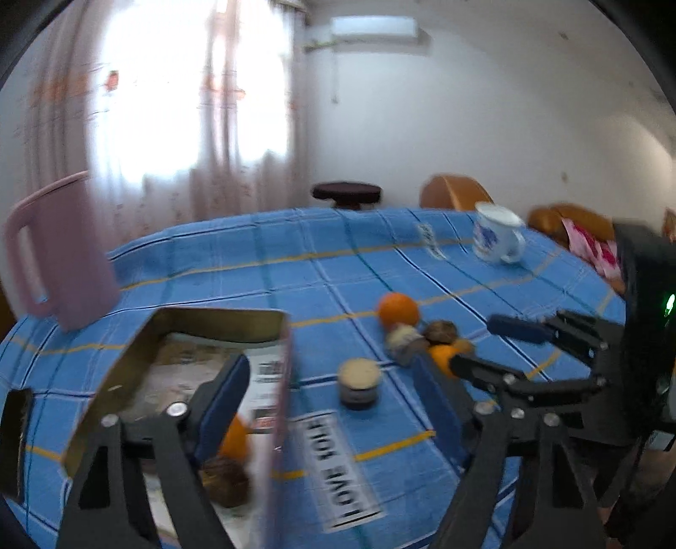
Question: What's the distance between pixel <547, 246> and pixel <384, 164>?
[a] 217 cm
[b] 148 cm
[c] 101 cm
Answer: a

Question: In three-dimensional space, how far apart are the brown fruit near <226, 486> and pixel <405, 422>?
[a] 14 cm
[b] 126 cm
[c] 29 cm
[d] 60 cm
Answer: a

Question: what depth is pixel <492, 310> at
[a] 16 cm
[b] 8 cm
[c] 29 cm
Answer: c

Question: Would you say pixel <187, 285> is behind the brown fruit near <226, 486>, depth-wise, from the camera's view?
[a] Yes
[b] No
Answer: a

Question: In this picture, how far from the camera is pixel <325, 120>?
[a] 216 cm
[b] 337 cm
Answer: a

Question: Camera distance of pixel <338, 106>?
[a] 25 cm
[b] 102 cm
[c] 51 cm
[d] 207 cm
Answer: d

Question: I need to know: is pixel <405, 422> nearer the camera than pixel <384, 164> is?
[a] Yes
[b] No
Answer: a

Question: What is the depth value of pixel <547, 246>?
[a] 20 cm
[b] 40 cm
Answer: b

